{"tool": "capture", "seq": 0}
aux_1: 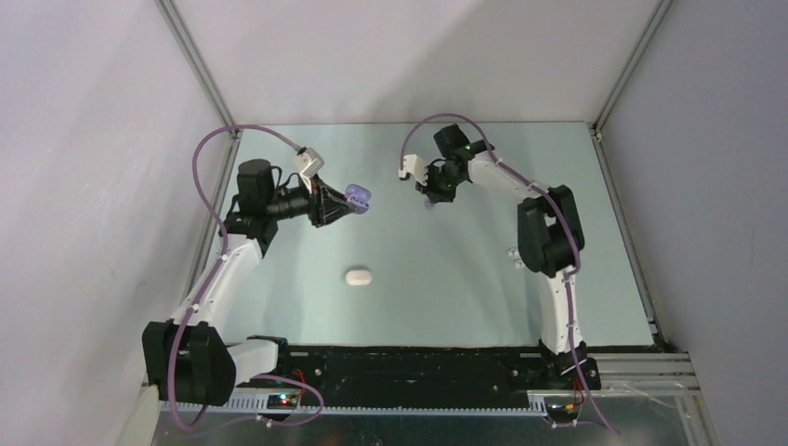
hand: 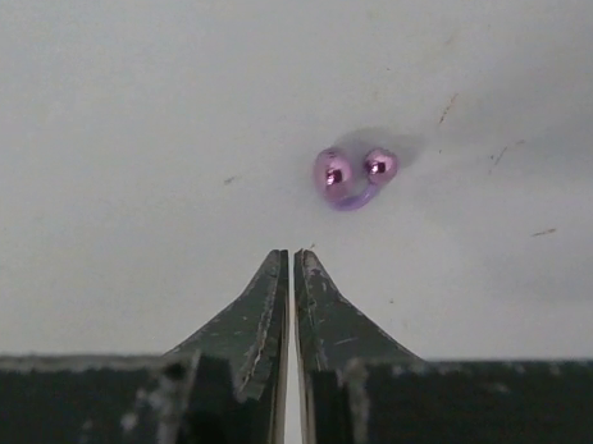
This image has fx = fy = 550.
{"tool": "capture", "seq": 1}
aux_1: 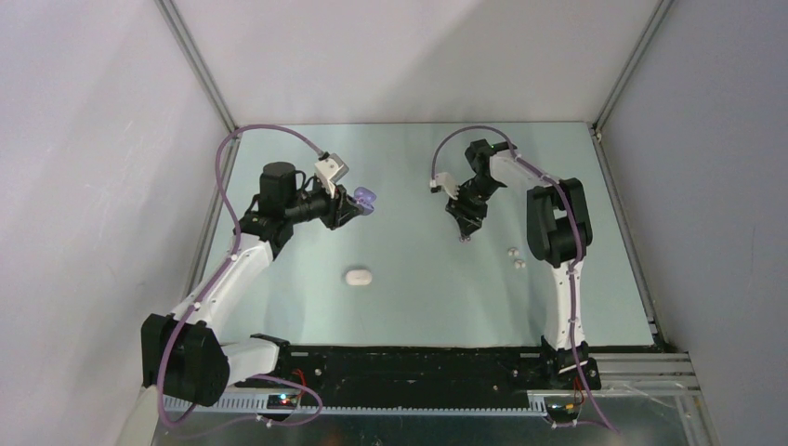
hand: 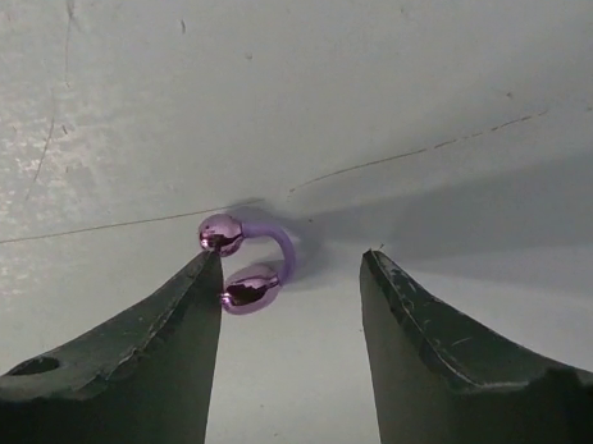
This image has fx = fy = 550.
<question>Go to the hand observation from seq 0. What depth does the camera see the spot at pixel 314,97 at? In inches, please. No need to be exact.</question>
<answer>Approximately 7in.</answer>
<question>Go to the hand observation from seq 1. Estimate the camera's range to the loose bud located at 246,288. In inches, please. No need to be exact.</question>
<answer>Close to 7in.</answer>
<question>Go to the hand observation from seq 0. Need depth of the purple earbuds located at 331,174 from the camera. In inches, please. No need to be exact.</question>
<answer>About 8in.</answer>
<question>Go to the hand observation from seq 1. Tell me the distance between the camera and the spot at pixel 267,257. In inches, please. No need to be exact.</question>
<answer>6in.</answer>
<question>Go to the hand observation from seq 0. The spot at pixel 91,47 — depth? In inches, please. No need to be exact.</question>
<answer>It's 7in away.</answer>
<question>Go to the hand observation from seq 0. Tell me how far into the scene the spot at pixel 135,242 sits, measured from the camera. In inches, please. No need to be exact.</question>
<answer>About 8in.</answer>
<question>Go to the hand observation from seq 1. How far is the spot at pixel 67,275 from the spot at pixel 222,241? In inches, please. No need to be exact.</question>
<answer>Just about 3in.</answer>
